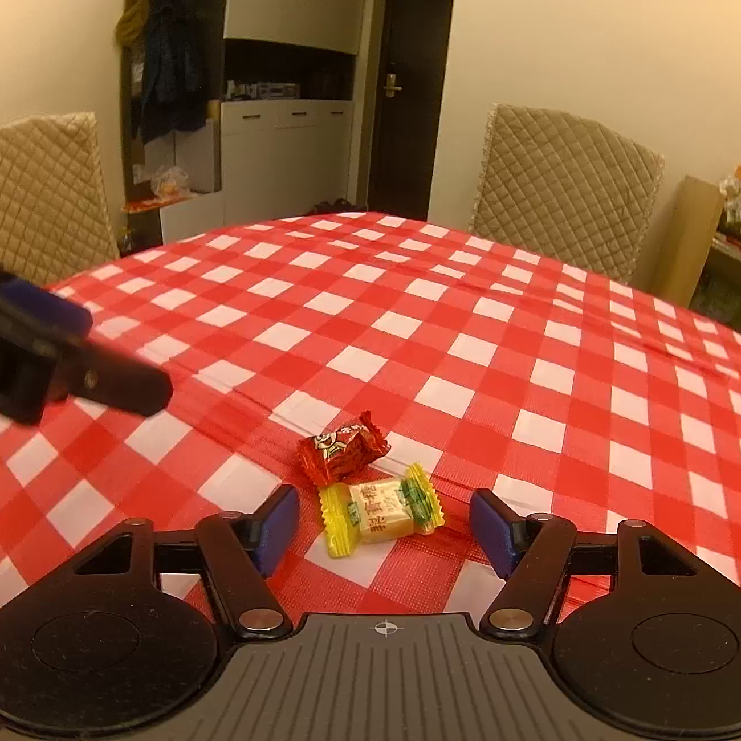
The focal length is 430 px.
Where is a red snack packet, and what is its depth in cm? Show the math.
Position in the image: (328, 456)
Edges: (302, 468), (381, 433)
Size in pixels = sqrt((381 - 302)^2 + (468 - 433)^2) = 86 px
Real size: about 3.4 cm
Distance = focal length * real size / size in pixels = 430 * 3.4 / 86 = 17.0 cm
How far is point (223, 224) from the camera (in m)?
2.04
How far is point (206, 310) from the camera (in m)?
0.27
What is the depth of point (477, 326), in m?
0.28
